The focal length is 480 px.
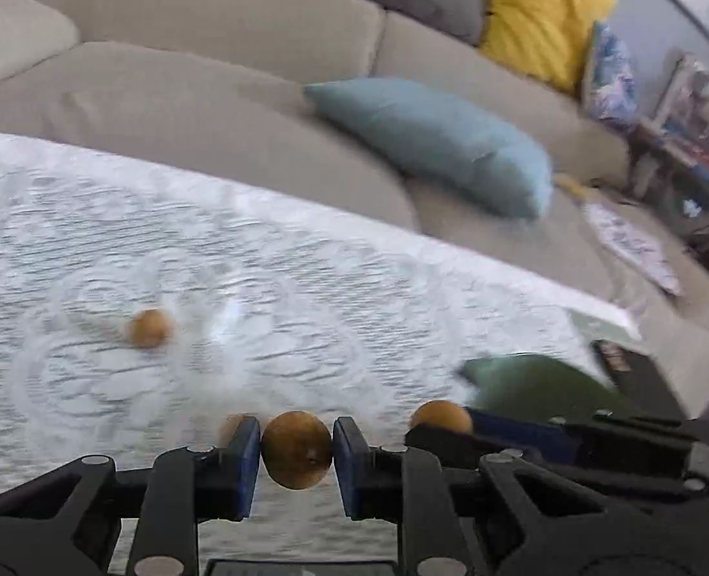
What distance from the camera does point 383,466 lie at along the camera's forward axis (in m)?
0.105

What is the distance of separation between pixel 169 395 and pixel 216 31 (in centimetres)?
106.2

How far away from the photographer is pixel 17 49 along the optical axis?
0.669 m

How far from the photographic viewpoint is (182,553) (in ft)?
0.197

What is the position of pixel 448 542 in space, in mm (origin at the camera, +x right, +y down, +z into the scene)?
(15, 39, 66)

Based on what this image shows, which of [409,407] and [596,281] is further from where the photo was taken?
[596,281]

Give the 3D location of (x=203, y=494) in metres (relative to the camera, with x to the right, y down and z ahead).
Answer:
(-0.031, 0.044, 0.091)

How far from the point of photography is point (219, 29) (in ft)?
3.409

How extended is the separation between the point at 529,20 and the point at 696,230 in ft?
2.958

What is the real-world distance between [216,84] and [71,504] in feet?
2.808

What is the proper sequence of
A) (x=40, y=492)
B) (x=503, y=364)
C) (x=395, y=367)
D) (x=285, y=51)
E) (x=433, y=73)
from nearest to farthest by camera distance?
(x=40, y=492) → (x=503, y=364) → (x=395, y=367) → (x=285, y=51) → (x=433, y=73)

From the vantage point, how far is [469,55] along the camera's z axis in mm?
1230

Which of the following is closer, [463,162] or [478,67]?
[463,162]

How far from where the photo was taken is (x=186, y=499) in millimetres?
77

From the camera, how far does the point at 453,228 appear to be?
71.8 cm

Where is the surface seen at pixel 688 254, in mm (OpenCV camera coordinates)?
(964, -109, 1138)

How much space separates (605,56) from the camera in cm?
126.5

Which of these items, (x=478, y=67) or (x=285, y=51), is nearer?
(x=285, y=51)

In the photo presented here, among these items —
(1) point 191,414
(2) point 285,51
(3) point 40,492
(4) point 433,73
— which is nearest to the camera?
(3) point 40,492

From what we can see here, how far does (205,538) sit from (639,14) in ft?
6.383

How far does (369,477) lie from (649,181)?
1.839 meters

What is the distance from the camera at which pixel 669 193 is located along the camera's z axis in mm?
1493

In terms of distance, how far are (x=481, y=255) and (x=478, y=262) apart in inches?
1.21
